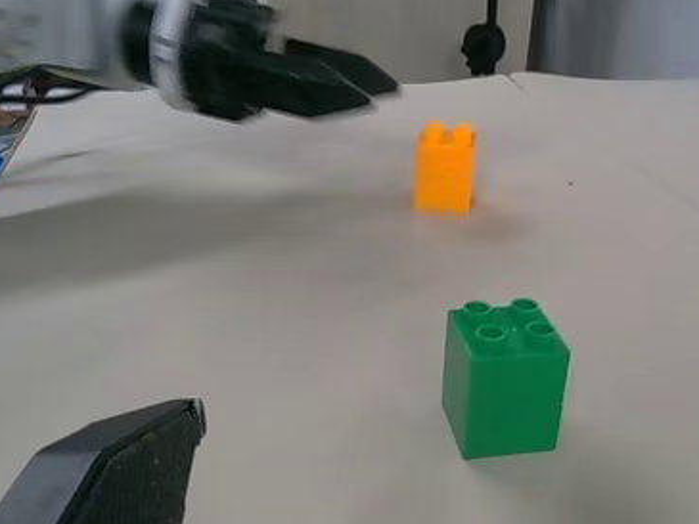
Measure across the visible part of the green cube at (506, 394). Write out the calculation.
Real size ≈ 4.8 cm
Edge pixels: (506, 305), (506, 454)
Size in pixels = 454 - 305 = 149 px
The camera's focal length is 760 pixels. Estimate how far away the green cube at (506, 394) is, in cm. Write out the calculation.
Distance = focal length · real size / size in pixels = 760 · 4.8 / 149 = 24.5 cm
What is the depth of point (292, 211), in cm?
41.0
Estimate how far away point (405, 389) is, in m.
0.27
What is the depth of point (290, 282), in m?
0.34
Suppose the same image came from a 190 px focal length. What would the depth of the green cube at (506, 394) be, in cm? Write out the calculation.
Distance = focal length · real size / size in pixels = 190 · 4.8 / 149 = 6.1 cm
